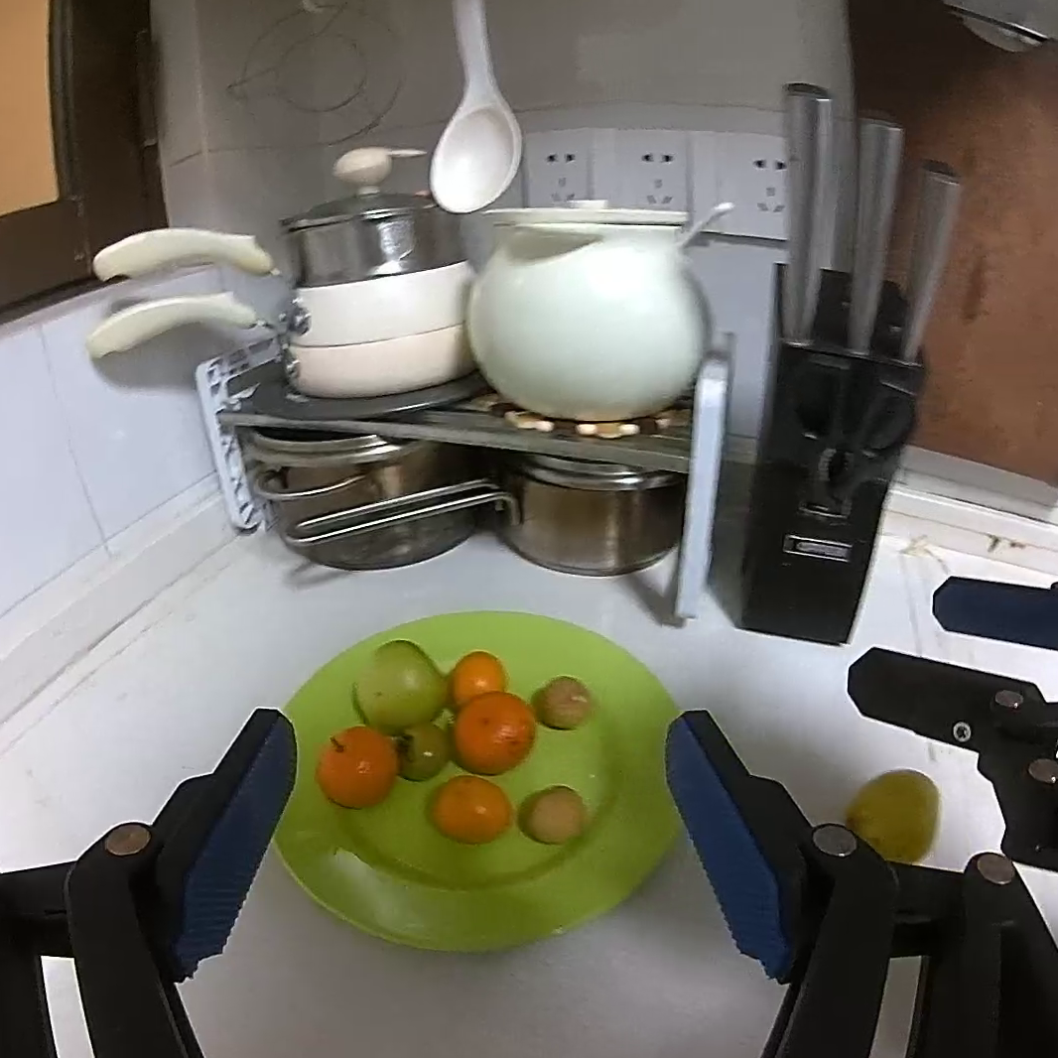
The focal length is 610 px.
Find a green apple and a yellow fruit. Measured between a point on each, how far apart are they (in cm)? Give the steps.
Green apple: pixel (398, 684), depth ~ 31.2 cm
Yellow fruit: pixel (894, 813), depth ~ 21.1 cm
Difference in the image plane ~ 23.4 cm
Depth difference = 31.2 - 21.1 = 10.1 cm
Distance = sqrt(difference in the image plane**2 + depth difference**2) = sqrt(23.4**2 + 10.1**2) = 25.5 cm
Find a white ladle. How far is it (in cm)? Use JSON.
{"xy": [477, 143], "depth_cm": 37.2}
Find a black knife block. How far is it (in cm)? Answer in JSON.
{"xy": [825, 480], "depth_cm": 32.2}
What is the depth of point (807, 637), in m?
0.371
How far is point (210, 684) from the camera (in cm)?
38.1
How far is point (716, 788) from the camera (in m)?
0.089
